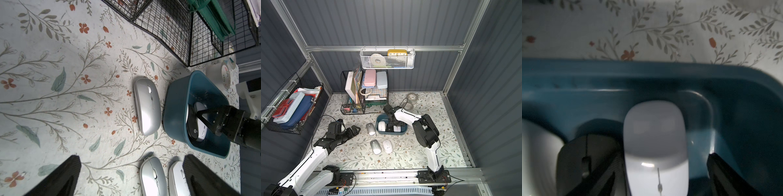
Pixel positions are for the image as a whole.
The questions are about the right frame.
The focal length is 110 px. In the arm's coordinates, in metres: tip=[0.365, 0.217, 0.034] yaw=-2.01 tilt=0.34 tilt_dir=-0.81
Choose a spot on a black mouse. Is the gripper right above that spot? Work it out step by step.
Black mouse: at (581, 149)
Spot straight below the gripper: (666, 158)
Offset right in the image ≈ -0.070 m
Offset up in the image ≈ 0.010 m
Image right, in the arm's axes = (cos(yaw), sin(yaw)) = (cos(-2.01), sin(-2.01)) = (-0.425, -0.905)
Image up, in the arm's axes = (-sin(yaw), cos(yaw)) = (0.905, -0.425)
Move = offset right × image right + offset up × image up = -0.070 × (-0.425, -0.905) + 0.010 × (0.905, -0.425) = (0.039, 0.059) m
Goal = tip + move = (0.365, 0.217) + (0.039, 0.059) = (0.404, 0.276) m
Length of the move = √(0.039² + 0.059²) = 0.071 m
Lined up (within 0.02 m)? 0.071 ≥ 0.02, so no
